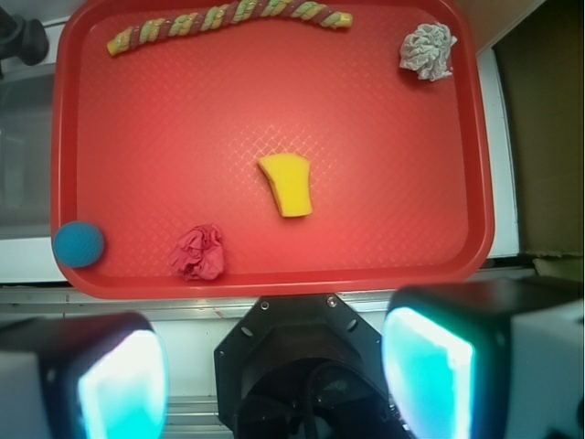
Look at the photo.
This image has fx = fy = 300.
How much is the distance from the blue ball seen at (77, 243) to the yellow sponge seen at (286, 186)? In millimetres, please.

189mm

How wide do my fingers need to spread to hold the red crumpled paper ball seen at (196, 252)? In millimetres, please.

46mm

Is the blue ball seen at (77, 243)'s width bigger than 20mm? Return a boolean.

True

Tell me the width of the white paper in the real world. In millimetres, please.

45mm

Depth of the red tray from the viewer? In millimetres, please.

284mm

